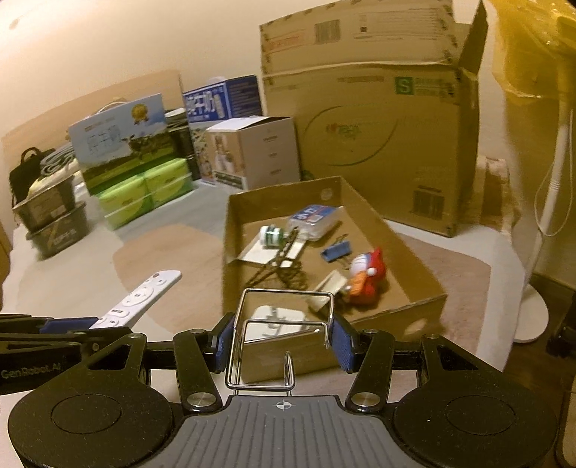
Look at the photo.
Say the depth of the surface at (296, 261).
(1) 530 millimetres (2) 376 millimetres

(2)

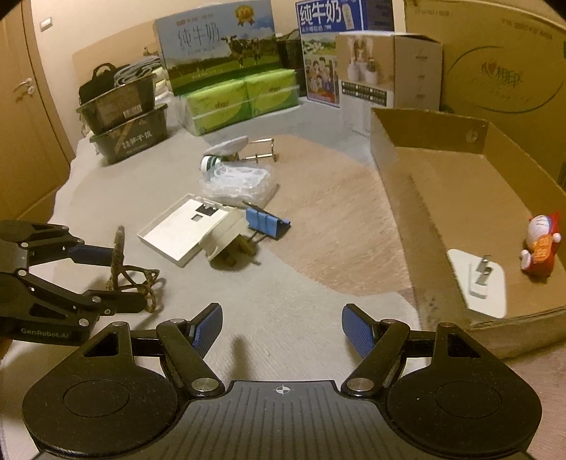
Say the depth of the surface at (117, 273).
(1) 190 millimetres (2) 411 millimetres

(1)

